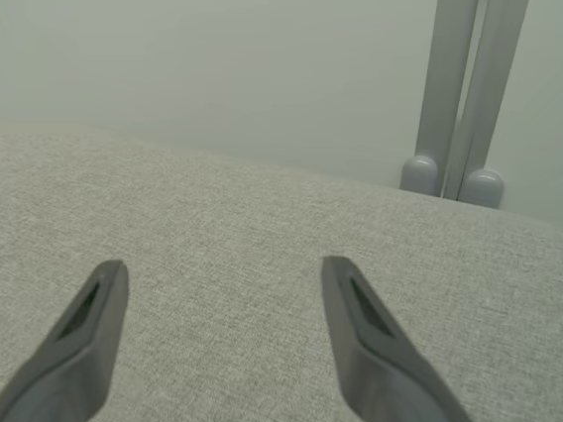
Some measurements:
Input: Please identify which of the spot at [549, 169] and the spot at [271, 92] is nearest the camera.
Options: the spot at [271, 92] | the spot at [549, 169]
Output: the spot at [549, 169]
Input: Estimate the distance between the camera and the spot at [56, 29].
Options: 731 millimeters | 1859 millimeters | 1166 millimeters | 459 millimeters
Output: 731 millimeters
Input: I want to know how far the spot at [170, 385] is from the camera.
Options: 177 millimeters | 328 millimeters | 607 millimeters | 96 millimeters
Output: 177 millimeters
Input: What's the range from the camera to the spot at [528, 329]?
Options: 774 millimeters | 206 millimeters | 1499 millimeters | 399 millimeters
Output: 206 millimeters
